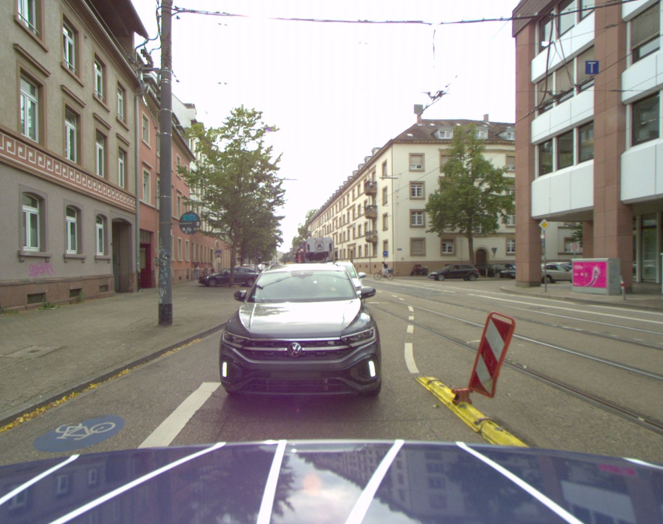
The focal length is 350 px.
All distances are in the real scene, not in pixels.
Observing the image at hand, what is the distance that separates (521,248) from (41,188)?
2309cm

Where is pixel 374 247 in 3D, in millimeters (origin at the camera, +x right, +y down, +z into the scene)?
(5308, -1948, 48025)

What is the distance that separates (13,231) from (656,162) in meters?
22.0

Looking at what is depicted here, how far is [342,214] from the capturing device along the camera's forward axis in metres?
67.9

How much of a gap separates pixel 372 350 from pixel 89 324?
8.03 meters

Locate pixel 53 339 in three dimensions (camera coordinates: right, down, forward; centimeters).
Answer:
(-582, 161, 641)

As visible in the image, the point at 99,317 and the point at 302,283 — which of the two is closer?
the point at 302,283

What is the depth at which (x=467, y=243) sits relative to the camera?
1638 inches

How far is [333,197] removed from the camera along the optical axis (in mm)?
73174

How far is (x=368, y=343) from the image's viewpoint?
361 centimetres

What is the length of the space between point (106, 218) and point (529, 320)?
1606cm

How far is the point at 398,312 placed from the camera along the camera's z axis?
37.5 feet

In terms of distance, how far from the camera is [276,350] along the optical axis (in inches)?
130

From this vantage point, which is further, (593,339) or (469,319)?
(469,319)

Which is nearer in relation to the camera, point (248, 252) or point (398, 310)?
point (398, 310)

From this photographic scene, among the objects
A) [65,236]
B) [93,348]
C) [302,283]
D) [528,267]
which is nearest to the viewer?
[302,283]

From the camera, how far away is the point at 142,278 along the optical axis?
19.9 metres

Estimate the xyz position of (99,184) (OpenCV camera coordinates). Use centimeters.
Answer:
(-976, -322, 1327)

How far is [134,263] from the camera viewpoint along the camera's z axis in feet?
55.3

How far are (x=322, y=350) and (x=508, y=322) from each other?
8439 millimetres

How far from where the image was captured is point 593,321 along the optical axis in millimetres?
10383

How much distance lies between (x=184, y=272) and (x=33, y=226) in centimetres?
1799

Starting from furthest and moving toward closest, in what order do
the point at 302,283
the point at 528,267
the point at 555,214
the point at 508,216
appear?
1. the point at 508,216
2. the point at 528,267
3. the point at 555,214
4. the point at 302,283
